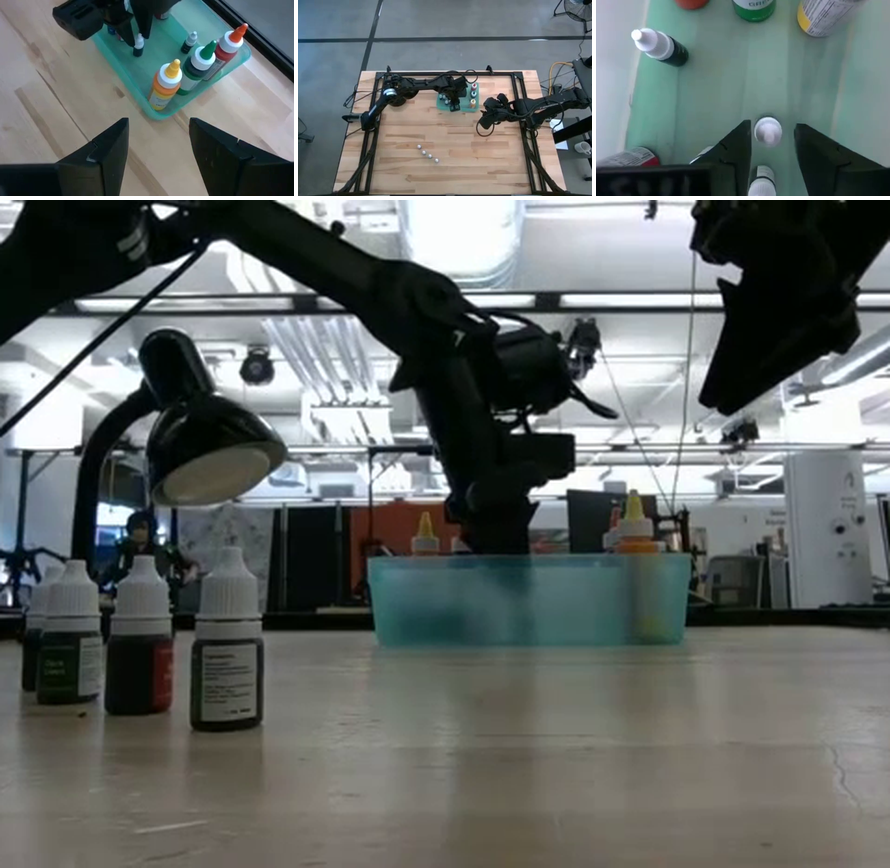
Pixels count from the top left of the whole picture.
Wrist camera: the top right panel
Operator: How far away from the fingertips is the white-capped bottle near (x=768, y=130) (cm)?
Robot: 1 centimetre
